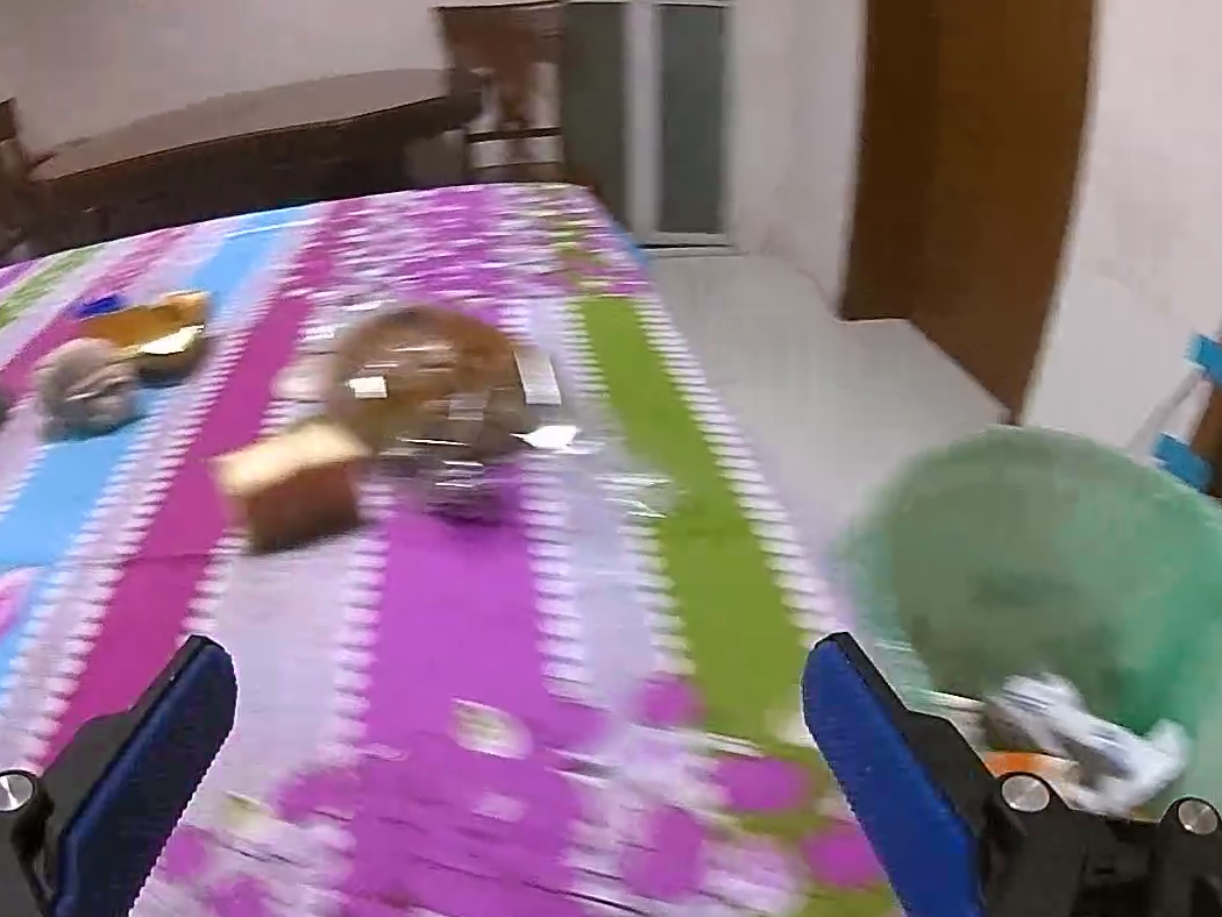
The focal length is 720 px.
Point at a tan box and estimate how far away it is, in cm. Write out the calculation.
Pixel: (299, 495)
Opposite edges: (231, 514), (370, 459)
Apparent size = sqrt((370 - 231)**2 + (514 - 459)**2) = 149 px
True size ~ 5.6 cm
Distance from the camera = focal length * true size / apparent size = 720 * 5.6 / 149 = 27.1 cm
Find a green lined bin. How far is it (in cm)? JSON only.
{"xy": [1091, 576], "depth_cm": 30.8}
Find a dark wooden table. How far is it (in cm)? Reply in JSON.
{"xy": [264, 134], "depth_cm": 118.1}
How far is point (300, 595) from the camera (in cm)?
23.3
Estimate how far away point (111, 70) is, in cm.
198.6
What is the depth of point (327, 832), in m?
0.16
